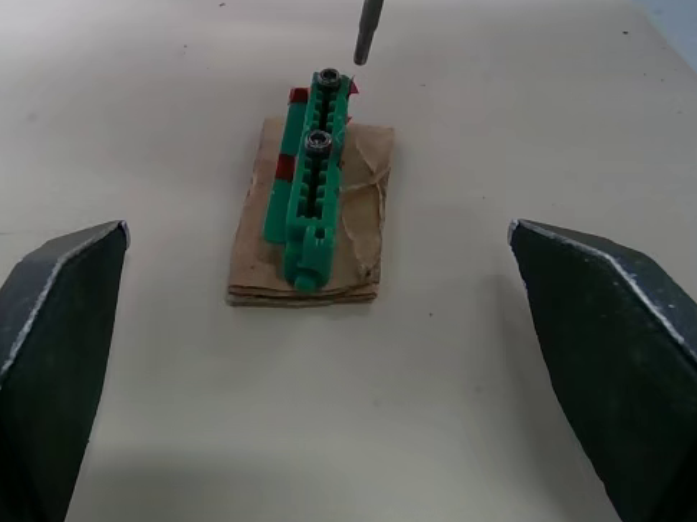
Prompt: So how far away from us is the green screw holder in this picture?
(A) 14 cm
(B) 10 cm
Response: B

Prompt: The green screw holder less wide than 2.9 cm?
(A) Yes
(B) No
Response: A

